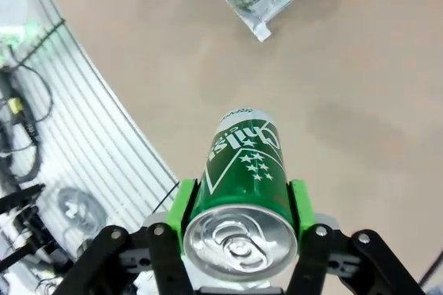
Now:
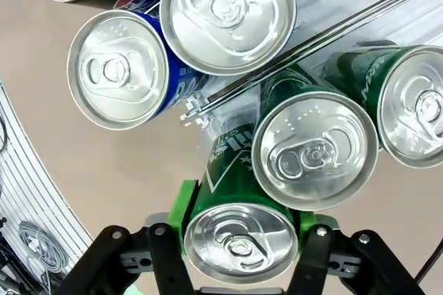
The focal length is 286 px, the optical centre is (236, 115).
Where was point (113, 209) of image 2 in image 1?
[160, 96]
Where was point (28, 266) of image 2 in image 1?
[62, 244]
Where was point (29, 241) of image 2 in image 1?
[67, 209]
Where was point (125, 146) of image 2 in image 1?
[172, 36]
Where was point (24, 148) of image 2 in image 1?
[71, 111]
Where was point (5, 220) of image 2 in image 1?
[43, 186]
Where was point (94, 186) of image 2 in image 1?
[144, 79]
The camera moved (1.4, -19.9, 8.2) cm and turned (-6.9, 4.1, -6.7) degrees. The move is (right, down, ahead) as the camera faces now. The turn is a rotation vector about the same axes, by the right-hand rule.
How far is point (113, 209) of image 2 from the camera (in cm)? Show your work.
In image 1: (160, 96)
Lens distortion: too large to triangulate
Depth ≈ 30.2 cm
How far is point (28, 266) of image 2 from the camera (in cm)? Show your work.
In image 1: (62, 244)
Lens distortion: too large to triangulate
Depth ≈ 57.1 cm
